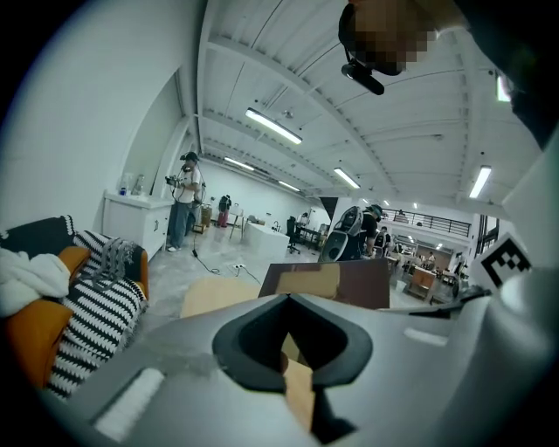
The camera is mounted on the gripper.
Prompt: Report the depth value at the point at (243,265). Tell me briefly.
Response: The depth of the point at (243,265) is 212 centimetres.

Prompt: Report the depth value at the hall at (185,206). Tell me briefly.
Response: The depth of the hall at (185,206) is 167 centimetres.

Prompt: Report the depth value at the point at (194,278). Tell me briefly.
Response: The depth of the point at (194,278) is 132 centimetres.

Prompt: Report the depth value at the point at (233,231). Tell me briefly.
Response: The depth of the point at (233,231) is 425 centimetres.

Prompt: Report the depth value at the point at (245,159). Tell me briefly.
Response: The depth of the point at (245,159) is 409 centimetres.

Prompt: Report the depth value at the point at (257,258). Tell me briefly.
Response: The depth of the point at (257,258) is 270 centimetres.

